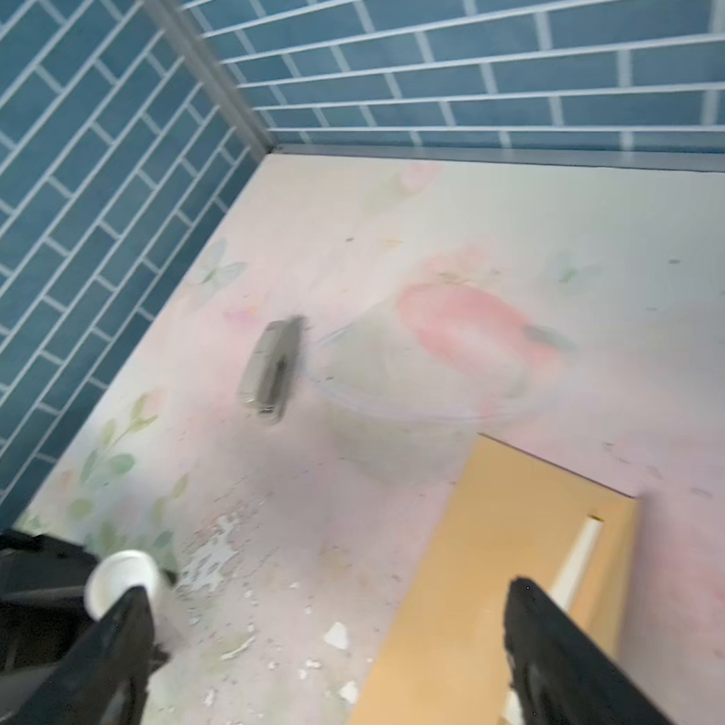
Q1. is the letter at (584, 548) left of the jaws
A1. no

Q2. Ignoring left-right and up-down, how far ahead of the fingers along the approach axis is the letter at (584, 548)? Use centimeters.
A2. Around 16.0 centimeters to go.

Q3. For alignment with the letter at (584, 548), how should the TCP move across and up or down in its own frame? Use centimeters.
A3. Go 17.8 centimeters right and 17.3 centimeters down.

